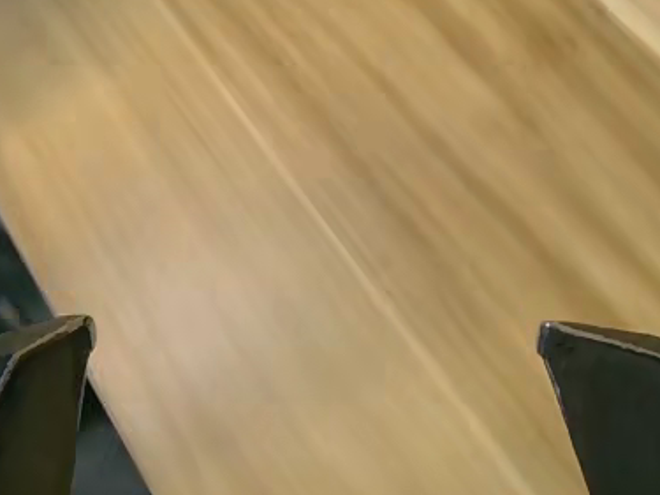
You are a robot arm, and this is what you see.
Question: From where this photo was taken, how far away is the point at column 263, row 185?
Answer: 243mm

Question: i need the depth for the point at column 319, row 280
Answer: 230mm

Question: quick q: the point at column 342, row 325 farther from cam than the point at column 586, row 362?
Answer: yes

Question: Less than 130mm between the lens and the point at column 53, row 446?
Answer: yes

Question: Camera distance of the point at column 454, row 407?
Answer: 216mm

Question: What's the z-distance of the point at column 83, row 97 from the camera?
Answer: 255mm

